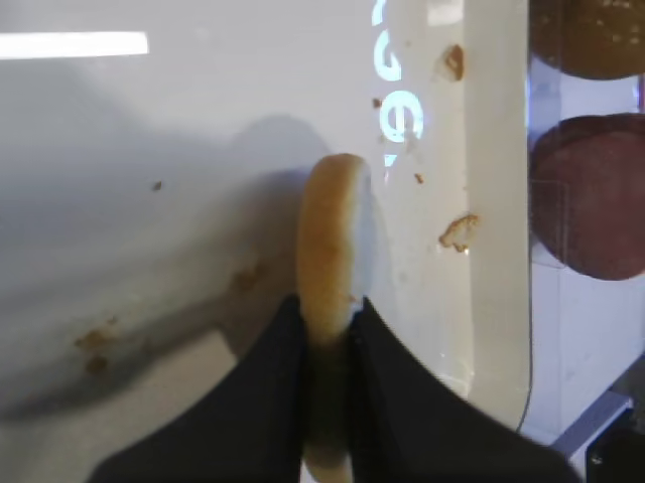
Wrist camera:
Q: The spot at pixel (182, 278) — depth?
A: 0.140 m.
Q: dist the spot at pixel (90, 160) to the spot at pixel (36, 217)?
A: 0.018 m.
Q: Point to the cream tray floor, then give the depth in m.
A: (150, 152), 0.130 m
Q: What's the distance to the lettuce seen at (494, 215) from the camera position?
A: I can't spot any lettuce.
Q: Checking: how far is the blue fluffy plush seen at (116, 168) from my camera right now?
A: I don't see the blue fluffy plush anywhere in the frame.
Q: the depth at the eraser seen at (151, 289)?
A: The camera can't see the eraser from here.
